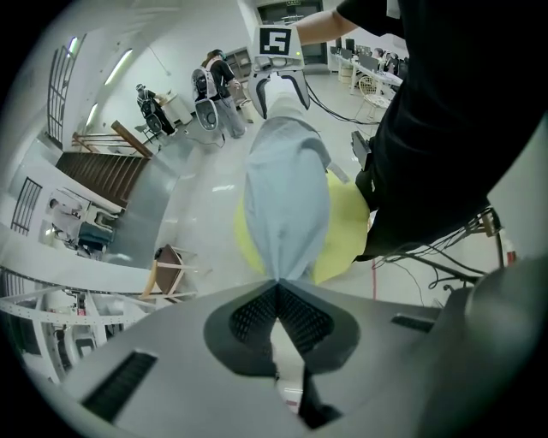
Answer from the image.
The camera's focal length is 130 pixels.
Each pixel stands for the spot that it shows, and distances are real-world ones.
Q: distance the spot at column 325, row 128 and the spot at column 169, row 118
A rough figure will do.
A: Roughly 392 cm.
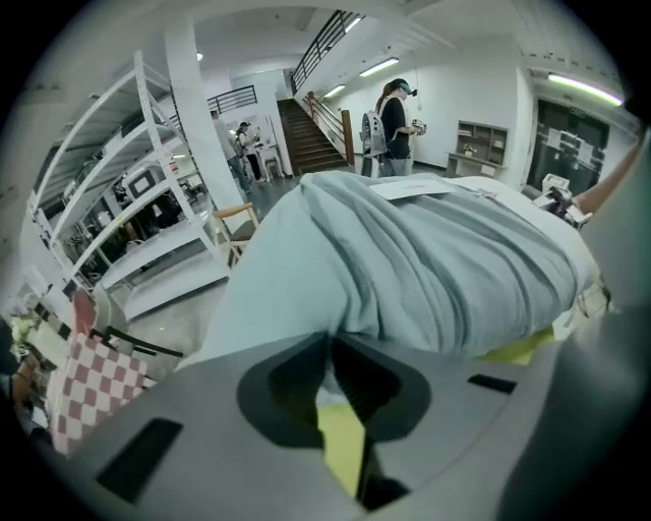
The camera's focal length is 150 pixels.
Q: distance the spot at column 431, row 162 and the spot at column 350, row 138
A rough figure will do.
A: Roughly 193 cm.
